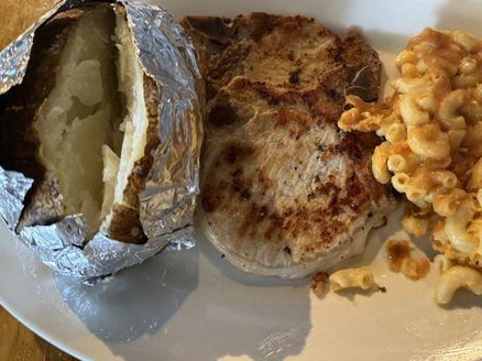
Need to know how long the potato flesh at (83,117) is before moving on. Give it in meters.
0.095 m.
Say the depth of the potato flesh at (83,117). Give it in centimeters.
38.8 cm.
